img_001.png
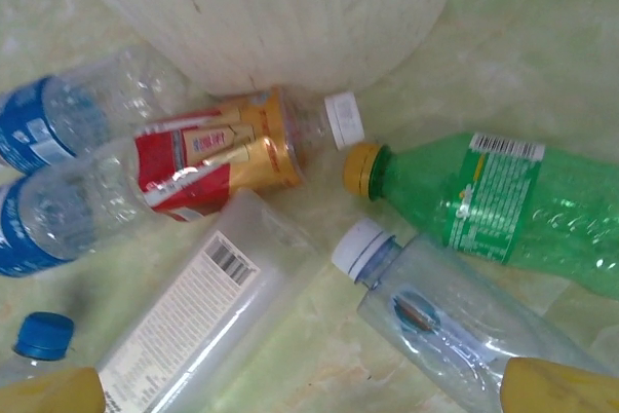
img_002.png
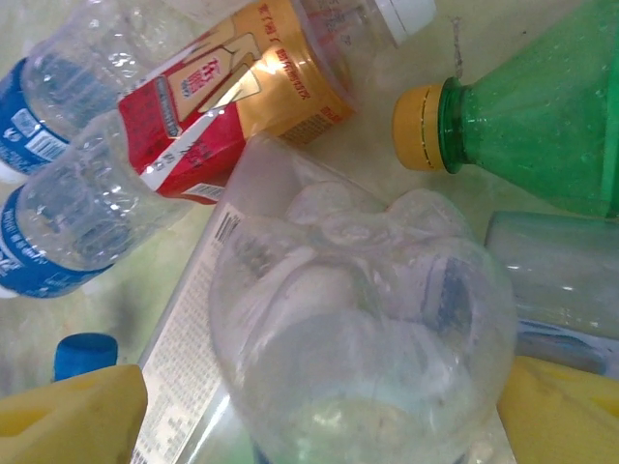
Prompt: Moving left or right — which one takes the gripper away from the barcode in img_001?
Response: left

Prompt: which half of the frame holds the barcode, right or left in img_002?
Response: left

